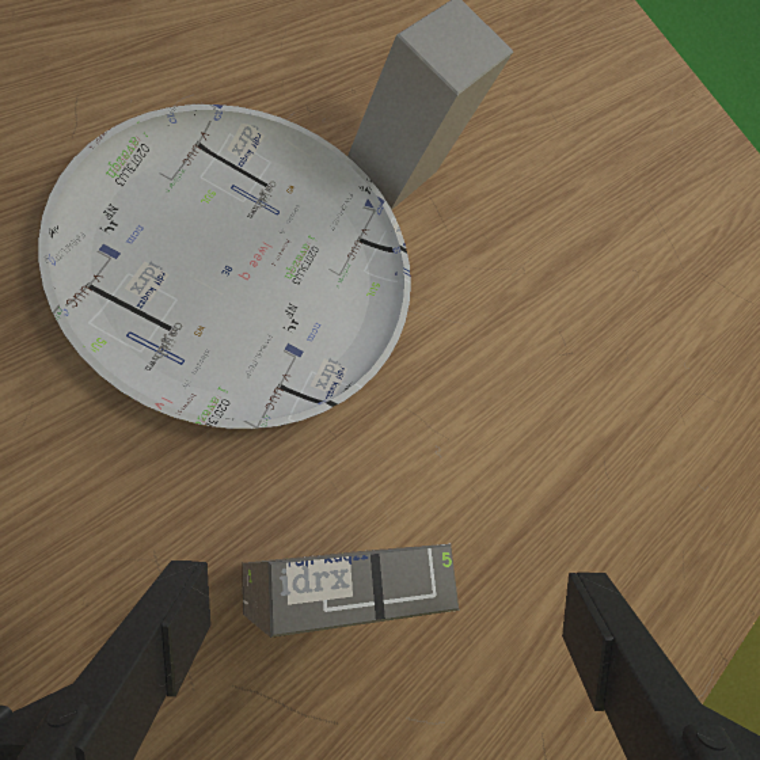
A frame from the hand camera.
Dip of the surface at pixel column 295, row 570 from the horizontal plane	0 deg
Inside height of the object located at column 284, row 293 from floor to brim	0.012 m
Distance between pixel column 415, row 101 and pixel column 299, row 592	0.217 m
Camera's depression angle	64 deg
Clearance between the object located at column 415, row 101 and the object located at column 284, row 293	0.005 m
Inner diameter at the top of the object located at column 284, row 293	0.165 m
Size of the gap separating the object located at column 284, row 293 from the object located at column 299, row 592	0.056 m
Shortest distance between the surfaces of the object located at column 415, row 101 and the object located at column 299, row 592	0.187 m
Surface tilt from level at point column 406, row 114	90 deg
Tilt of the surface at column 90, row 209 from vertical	67 deg
